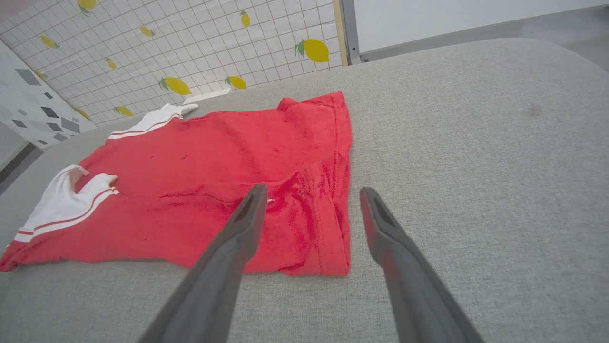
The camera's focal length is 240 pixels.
What distance separates pixel [130, 144] from the camera (inches)? A rough figure will do. Say it as you would aloud. Fifteen inches
What is the depth value of pixel [100, 77] (inches)? A rough figure will do. Say it as you would aloud. Thirty-seven inches
Measure how far pixel [258, 25] and pixel [280, 43] are from each other. Measure in inches. A rough figure will do. Say it as you would aloud. Three inches
How far back from the lens is pixel [461, 245] (inches)? A rough figure will do. Say it as you would aloud. Seven inches
From the camera's point of view, which is nearer: pixel [258, 25] or pixel [443, 158]? Pixel [443, 158]
Estimate depth: pixel [383, 90]. Measure in inches. A rough figure will do. Say it as you would aloud. Twelve inches
What depth would a depth sensor at the camera report for pixel [280, 43] (inches)? A rough figure will do. Say it as you would aloud. Thirty-two inches
